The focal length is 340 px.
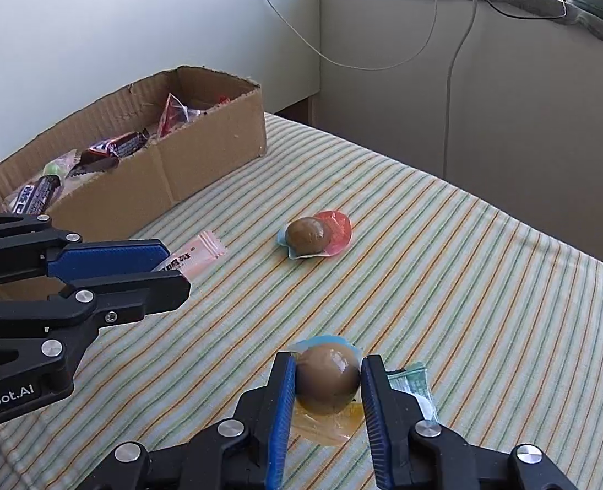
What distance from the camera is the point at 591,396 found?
127mm

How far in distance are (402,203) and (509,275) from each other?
9.3 centimetres

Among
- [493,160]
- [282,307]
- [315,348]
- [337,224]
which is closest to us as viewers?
[315,348]

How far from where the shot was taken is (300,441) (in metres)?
0.14

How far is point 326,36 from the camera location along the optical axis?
1.973ft

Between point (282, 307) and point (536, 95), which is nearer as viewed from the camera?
point (282, 307)

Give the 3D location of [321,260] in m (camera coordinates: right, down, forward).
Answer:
(0.012, 0.010, 0.209)

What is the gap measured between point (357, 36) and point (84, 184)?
574 millimetres

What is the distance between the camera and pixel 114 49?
0.34 metres

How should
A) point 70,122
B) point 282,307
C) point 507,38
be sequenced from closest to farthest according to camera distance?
point 282,307
point 70,122
point 507,38

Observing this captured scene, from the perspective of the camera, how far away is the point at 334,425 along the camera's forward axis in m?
0.12

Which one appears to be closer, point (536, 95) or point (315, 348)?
point (315, 348)

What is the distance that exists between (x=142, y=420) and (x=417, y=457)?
13.7 cm

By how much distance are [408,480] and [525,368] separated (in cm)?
13.4

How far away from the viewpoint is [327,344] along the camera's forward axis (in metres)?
0.12

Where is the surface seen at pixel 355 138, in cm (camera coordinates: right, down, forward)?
(11.5, -23.5, 71.2)

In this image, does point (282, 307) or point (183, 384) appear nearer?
point (183, 384)

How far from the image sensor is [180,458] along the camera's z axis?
67 millimetres

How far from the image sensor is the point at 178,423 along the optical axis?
14.2 centimetres

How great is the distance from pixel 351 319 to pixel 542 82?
489 millimetres

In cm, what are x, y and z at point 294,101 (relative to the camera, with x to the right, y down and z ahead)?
(-1.8, -30.3, 67.1)

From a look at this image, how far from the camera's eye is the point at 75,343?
0.09m

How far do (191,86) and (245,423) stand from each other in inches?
14.13
